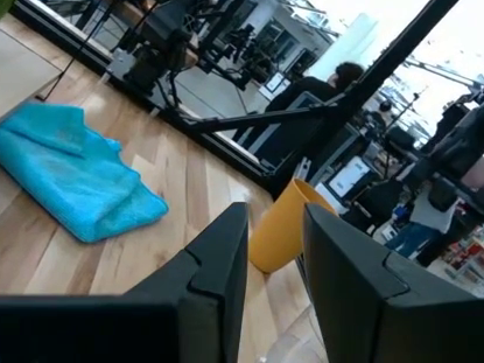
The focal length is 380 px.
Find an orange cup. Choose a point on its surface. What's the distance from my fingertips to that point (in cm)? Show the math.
Where the fingertips would meet: at (281, 222), depth ~ 11.0 cm
Orange cup: at (275, 241), depth ~ 51.0 cm
Ahead = object depth - fingertip depth = 51.0 - 11.0 = 40.0 cm
Right of the fingertips ~ 3.0 cm
Down from the fingertips ~ 9.5 cm
Distance = sqrt(ahead**2 + right**2 + down**2) = sqrt(40.0**2 + 3.0**2 + 9.5**2) = 41.2 cm
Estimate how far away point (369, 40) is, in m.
4.194
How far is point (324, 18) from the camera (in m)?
4.348
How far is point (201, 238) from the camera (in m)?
0.081
